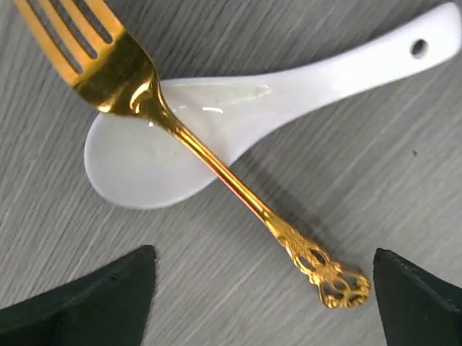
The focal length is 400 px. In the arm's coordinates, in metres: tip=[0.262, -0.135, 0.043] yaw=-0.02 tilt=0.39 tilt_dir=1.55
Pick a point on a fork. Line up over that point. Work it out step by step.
Fork: at (114, 79)
Going straight down, the gripper lands at: (264, 226)
Error right in the image ≈ -0.050 m
Error up in the image ≈ 0.062 m
Image right, in the arm's axes = (cos(yaw), sin(yaw)) = (cos(-0.02), sin(-0.02)) = (1.000, -0.020)
Image up, in the arm's axes = (-sin(yaw), cos(yaw)) = (0.020, 1.000)
Move = error right × image right + error up × image up = -0.050 × (1.000, -0.020) + 0.062 × (0.020, 1.000) = (-0.049, 0.063) m
Goal = tip + move = (0.262, -0.135) + (-0.049, 0.063) = (0.213, -0.072) m
Length of the move = √((-0.049)² + 0.063²) = 0.080 m
Lined up to begin with (within 0.02 m)? 0.080 ≥ 0.02, so no
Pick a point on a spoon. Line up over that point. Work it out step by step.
Spoon: at (140, 168)
Going straight down, the gripper lands at: (264, 226)
Error right in the image ≈ -0.050 m
Error up in the image ≈ 0.026 m
Image right, in the arm's axes = (cos(yaw), sin(yaw)) = (cos(-0.02), sin(-0.02)) = (1.000, -0.020)
Image up, in the arm's axes = (-sin(yaw), cos(yaw)) = (0.020, 1.000)
Move = error right × image right + error up × image up = -0.050 × (1.000, -0.020) + 0.026 × (0.020, 1.000) = (-0.049, 0.027) m
Goal = tip + move = (0.262, -0.135) + (-0.049, 0.027) = (0.213, -0.108) m
Length of the move = √((-0.049)² + 0.027²) = 0.056 m
Lined up to begin with (within 0.02 m)? 0.056 ≥ 0.02, so no
